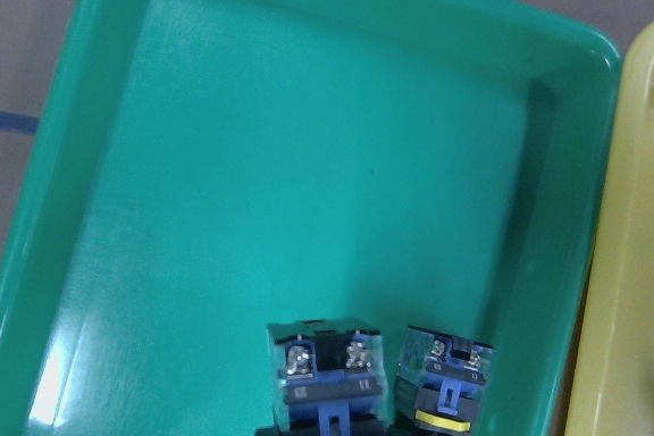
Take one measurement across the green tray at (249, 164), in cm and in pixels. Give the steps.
Actual span ≈ 25.7 cm
Opposite edges: (1, 271), (585, 271)
Span in pixels = 585 - 1 = 584 px
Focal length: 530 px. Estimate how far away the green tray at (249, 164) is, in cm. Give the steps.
Depth = focal length * actual span / span in pixels = 530 * 25.7 / 584 = 23.3 cm
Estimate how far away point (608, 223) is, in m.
0.238
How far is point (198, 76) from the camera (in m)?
0.256
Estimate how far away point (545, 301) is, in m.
0.248
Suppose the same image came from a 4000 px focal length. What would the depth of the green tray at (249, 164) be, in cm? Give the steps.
Depth = focal length * actual span / span in pixels = 4000 * 25.7 / 584 = 176.0 cm
